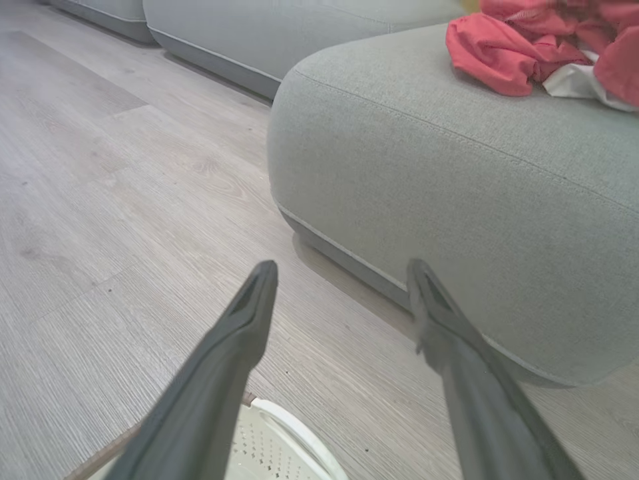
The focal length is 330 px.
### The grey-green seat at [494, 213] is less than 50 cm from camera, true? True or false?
true

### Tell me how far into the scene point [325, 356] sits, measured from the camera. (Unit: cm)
The camera sees point [325, 356] at a depth of 52.6 cm.

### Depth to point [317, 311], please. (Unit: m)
From the viewpoint of this photo, point [317, 311] is 0.585 m away.

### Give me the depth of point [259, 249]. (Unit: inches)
From the viewpoint of this photo, point [259, 249] is 26.9 in away.

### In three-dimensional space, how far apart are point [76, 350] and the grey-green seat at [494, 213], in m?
From point [76, 350] to the grey-green seat at [494, 213] it is 0.615 m.

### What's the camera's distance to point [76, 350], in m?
Point [76, 350] is at a depth of 0.517 m.

